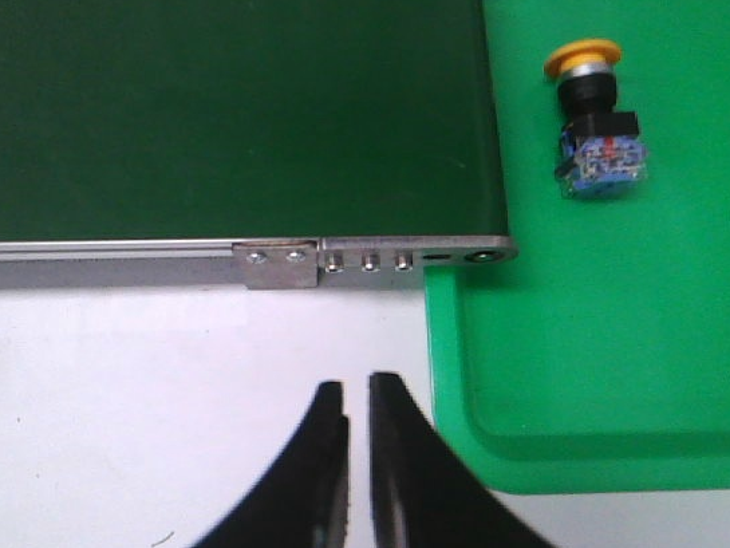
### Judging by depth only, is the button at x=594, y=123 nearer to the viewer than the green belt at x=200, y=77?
No.

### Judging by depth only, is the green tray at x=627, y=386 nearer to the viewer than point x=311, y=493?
No.

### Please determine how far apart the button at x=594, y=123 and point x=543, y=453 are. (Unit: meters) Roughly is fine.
roughly 0.16 meters

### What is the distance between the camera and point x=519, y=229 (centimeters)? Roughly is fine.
The camera is 33 centimeters from point x=519, y=229.

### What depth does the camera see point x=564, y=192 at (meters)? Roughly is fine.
Point x=564, y=192 sits about 0.34 meters away.

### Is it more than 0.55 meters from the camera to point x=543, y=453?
No.

